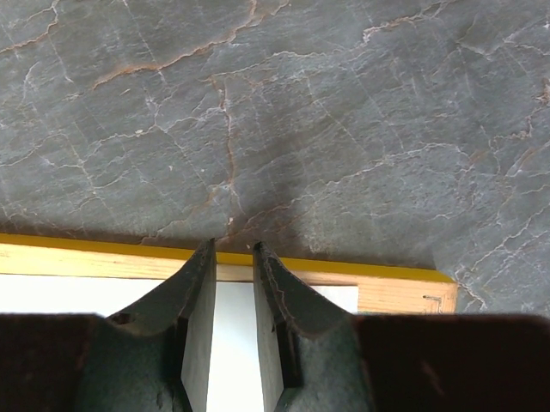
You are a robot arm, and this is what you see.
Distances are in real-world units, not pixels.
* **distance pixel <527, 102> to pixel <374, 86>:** 0.065m
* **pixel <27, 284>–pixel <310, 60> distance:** 0.164m
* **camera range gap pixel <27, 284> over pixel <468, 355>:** 0.126m
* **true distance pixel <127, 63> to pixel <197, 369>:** 0.140m
